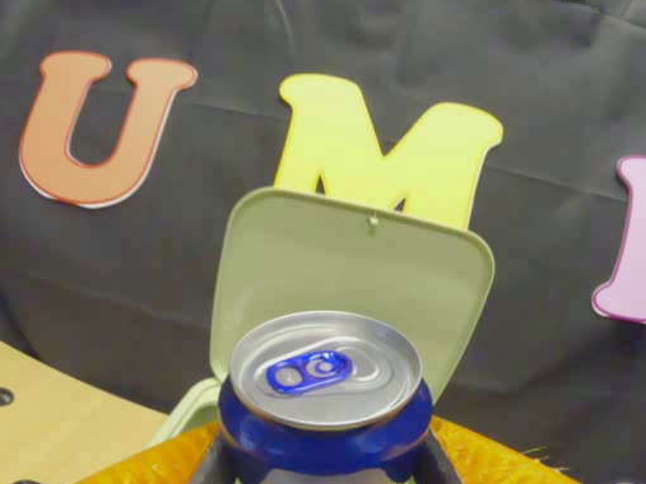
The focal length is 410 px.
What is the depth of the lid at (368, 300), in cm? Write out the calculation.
Physical size ≈ 19.3 cm
Endpoints: (218, 278), (477, 316)
Size in pixels = √((477 − 218)² + (316 − 278)²) = 262 px
Distance = focal length × physical size / size in pixels = 410 × 19.3 / 262 = 30.2 cm
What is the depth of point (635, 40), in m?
0.469
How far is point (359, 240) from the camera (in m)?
0.274
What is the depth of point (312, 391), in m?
0.104
